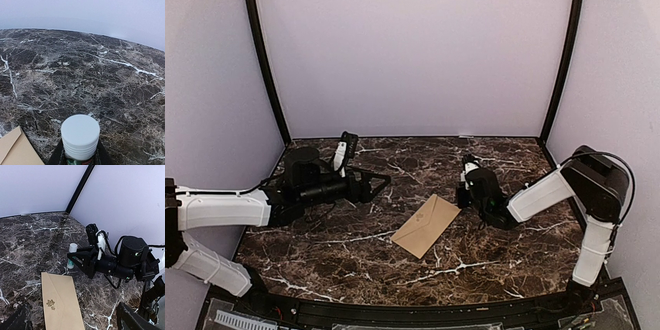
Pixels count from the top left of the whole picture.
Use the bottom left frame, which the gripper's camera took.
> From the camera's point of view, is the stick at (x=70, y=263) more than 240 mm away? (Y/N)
Y.
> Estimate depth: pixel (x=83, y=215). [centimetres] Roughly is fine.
~85 cm.
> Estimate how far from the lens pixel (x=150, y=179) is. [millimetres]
~539 mm.
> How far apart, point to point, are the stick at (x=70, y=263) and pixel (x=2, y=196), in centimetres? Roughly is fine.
~41 cm.
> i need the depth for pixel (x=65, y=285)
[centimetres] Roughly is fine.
~36 cm.
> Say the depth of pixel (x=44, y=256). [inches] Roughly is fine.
~16 in.
